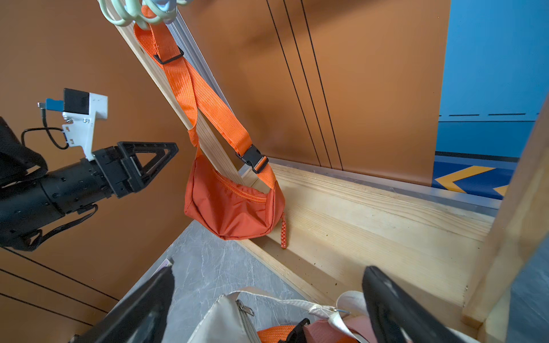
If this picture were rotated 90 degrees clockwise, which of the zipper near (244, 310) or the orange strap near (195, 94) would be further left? the zipper
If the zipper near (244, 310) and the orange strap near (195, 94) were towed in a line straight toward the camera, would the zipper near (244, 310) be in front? yes
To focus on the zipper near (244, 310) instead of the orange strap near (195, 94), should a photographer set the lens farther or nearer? nearer
